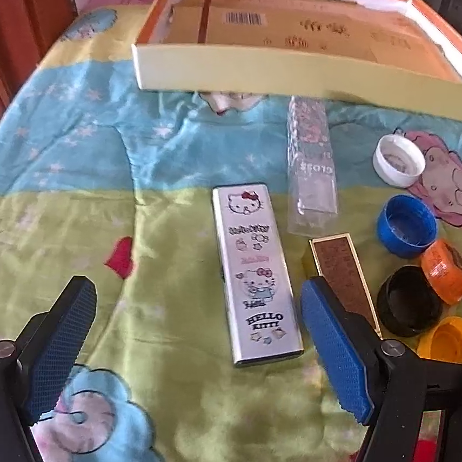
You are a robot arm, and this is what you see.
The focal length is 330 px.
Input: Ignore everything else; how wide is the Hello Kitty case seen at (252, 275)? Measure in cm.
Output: 2.5 centimeters
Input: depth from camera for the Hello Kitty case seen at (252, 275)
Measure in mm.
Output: 124 millimeters
